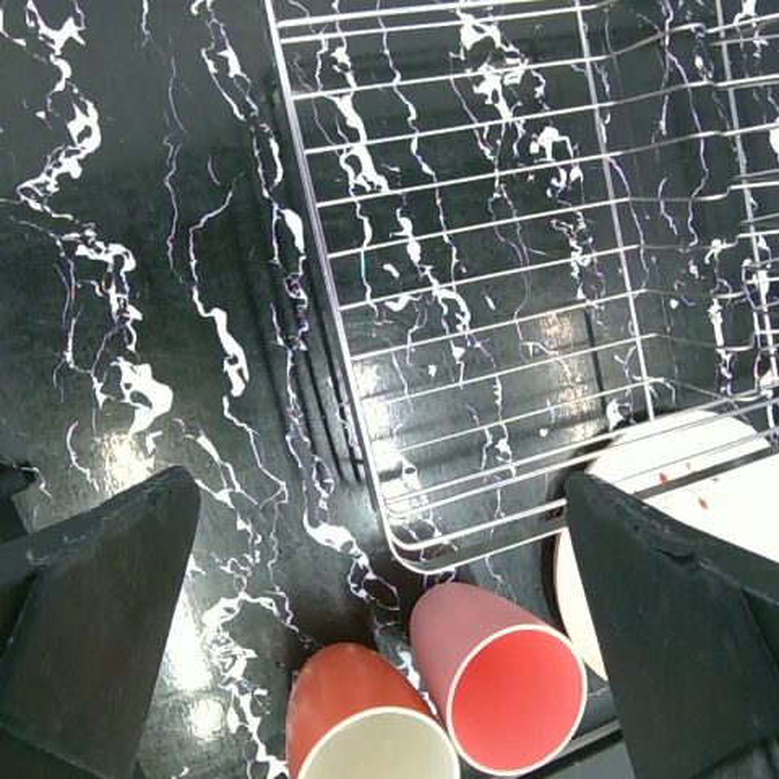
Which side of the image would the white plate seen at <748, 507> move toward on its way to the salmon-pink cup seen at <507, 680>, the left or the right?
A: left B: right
A

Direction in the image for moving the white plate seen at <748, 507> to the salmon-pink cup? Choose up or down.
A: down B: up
A

